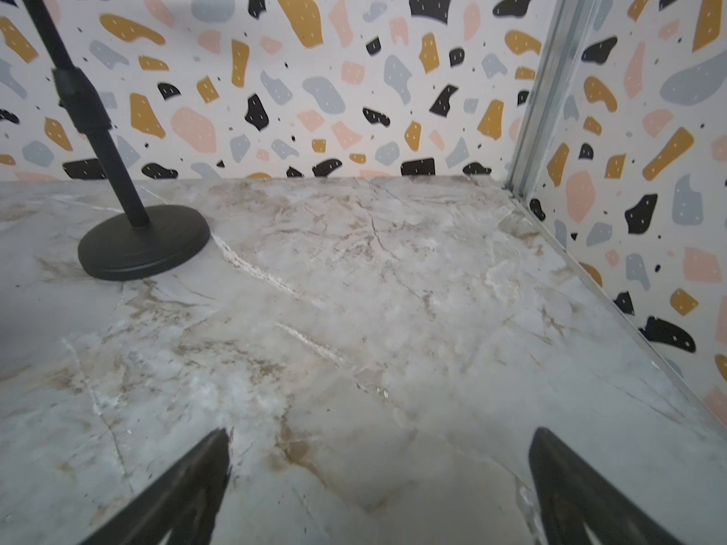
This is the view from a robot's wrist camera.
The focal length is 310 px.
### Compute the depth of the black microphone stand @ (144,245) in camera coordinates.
31.2 centimeters.

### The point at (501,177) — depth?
50.5 centimeters.

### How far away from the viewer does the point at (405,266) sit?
31.1 centimeters.

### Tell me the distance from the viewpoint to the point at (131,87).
41.4 centimeters.

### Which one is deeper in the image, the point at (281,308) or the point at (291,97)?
The point at (291,97).

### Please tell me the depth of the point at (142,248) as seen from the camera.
30.9 centimeters.

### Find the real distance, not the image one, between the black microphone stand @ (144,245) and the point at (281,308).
15.8 centimeters.

